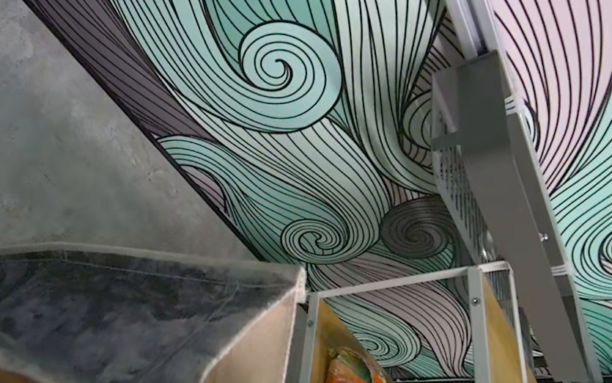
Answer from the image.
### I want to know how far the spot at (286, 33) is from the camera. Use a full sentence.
Seen from the camera, the spot at (286, 33) lies at a depth of 53.6 cm.

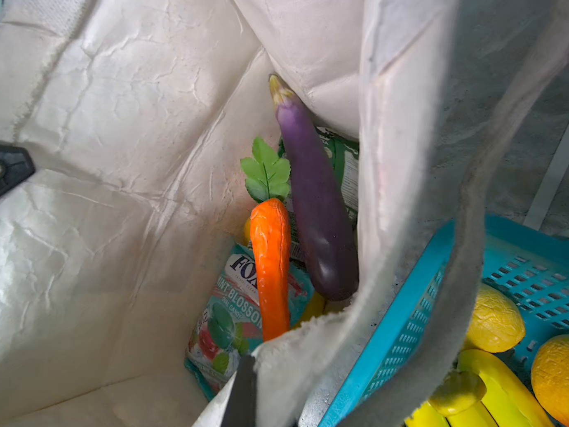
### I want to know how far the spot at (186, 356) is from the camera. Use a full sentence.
Seen from the camera, the spot at (186, 356) lies at a depth of 30.8 cm.

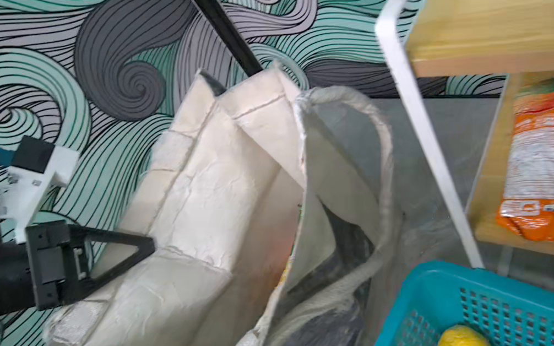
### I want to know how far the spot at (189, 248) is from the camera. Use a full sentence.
Seen from the camera, the spot at (189, 248) lies at a depth of 43.0 cm.

